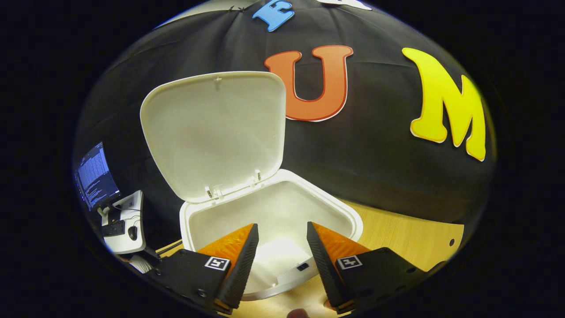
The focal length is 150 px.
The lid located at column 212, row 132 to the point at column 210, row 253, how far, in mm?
153 millimeters
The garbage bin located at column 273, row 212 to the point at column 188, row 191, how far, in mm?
184 millimeters
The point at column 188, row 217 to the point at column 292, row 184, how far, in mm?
184 millimeters
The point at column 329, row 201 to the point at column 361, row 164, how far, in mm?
262 millimeters
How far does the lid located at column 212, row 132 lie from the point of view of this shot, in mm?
160 millimeters
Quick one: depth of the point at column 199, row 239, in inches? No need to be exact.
6 inches
